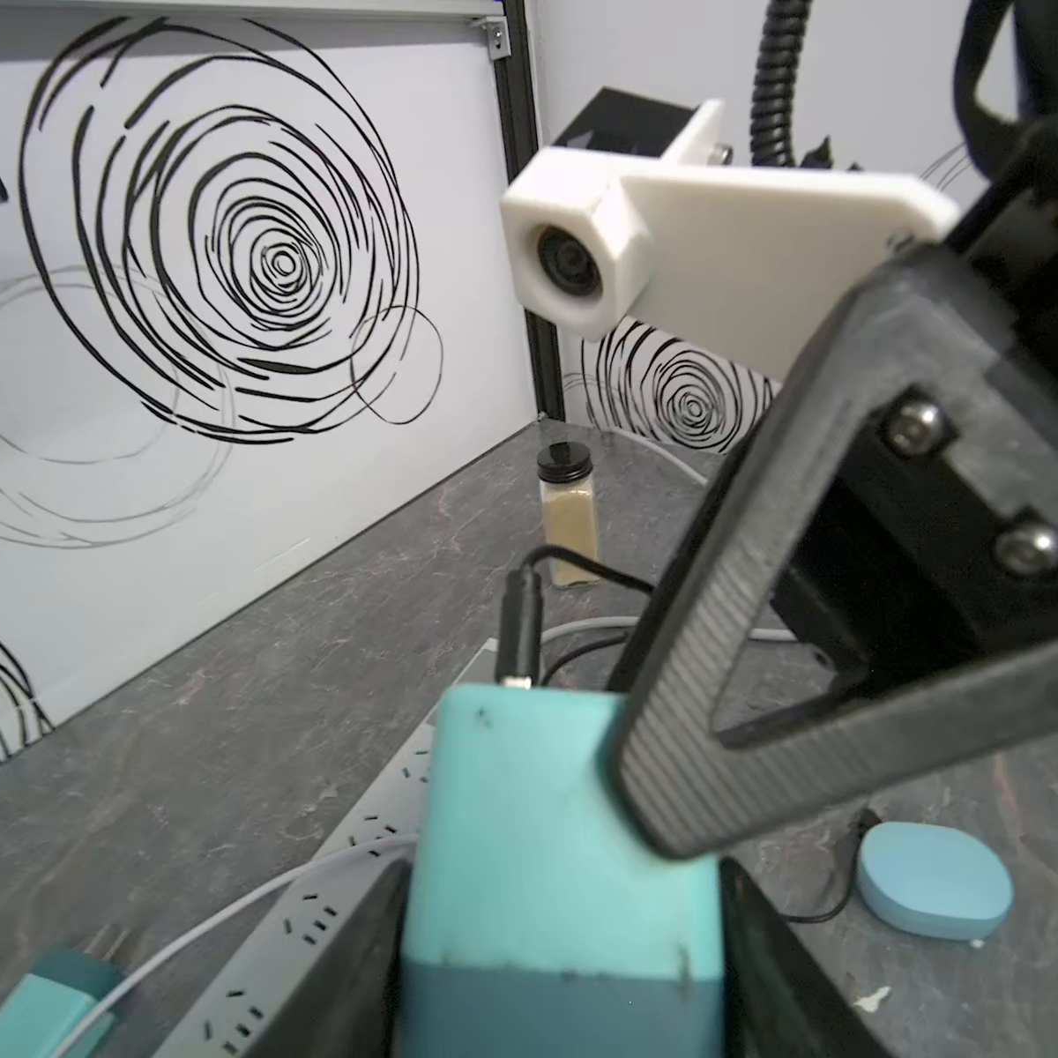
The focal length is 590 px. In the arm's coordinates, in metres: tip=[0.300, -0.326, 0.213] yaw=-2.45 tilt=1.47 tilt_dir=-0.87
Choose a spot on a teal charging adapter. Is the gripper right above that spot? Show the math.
Teal charging adapter: at (544, 804)
Going straight down, the gripper lands at: (560, 870)
Gap right in the picture ≈ 0.001 m
Gap up in the picture ≈ -0.005 m, after correcting for the viewing angle (in raw pixels, the point is above the landing spot)
Picture right, in the arm's axes = (cos(yaw), sin(yaw)) = (cos(-2.45), sin(-2.45)) = (-0.770, -0.638)
Picture up, in the arm's axes = (-sin(yaw), cos(yaw)) = (0.638, -0.770)
Move = gap right × picture right + gap up × picture up = 0.001 × (-0.770, -0.638) + (-0.005) × (0.638, -0.770) = (-0.004, 0.003) m
New position = tip + move = (0.300, -0.326) + (-0.004, 0.003) = (0.296, -0.323) m
Distance to move = √((-0.004)² + 0.003²) = 0.005 m
Lined up (within 0.02 m)? 0.005 < 0.02, so yes
